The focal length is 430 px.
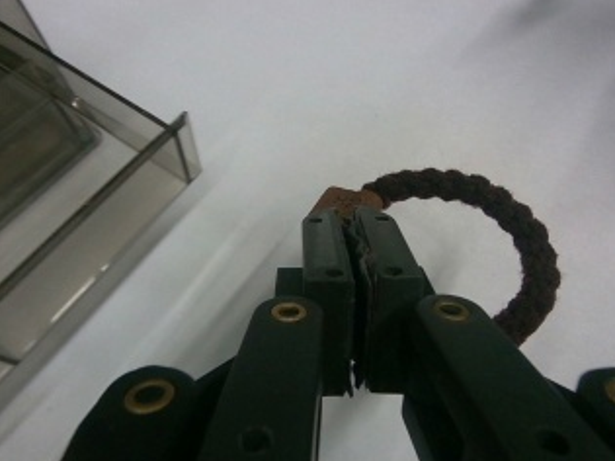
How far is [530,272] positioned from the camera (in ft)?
0.305

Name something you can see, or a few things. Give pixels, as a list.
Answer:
- dark brown braided hair tie (516, 239)

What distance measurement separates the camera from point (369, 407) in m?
0.143

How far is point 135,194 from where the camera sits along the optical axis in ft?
0.400

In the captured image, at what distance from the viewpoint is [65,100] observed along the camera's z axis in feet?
0.506

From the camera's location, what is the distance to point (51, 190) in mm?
182

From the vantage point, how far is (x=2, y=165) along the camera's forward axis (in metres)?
0.168

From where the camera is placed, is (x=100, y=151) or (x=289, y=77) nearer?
(x=100, y=151)

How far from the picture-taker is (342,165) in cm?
19.1

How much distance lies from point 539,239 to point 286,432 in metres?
0.075

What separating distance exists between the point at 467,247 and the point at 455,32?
135 millimetres

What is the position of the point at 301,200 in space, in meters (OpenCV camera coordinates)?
(-0.003, -0.013, 0.182)

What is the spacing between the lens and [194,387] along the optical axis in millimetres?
59

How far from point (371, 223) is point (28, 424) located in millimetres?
133

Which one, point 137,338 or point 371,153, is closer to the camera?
point 137,338

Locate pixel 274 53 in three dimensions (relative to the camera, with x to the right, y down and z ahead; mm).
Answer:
(-18, -95, 226)

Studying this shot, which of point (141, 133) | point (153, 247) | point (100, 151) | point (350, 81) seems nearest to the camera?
point (141, 133)

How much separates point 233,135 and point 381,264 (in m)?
0.138
